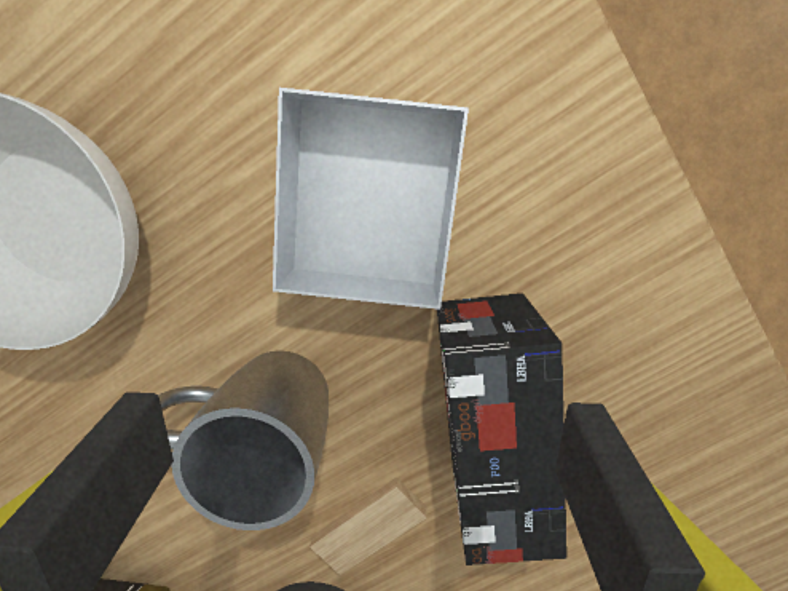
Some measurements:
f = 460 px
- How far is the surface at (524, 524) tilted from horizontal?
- 0 deg.
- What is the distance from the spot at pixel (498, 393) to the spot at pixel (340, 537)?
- 19 cm.
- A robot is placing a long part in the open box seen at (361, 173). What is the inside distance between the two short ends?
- 10 cm.
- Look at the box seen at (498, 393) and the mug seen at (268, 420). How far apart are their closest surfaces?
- 7 cm.
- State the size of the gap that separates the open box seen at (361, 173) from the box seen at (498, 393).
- 1 cm.
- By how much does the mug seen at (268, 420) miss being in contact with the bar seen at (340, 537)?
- 7 cm.
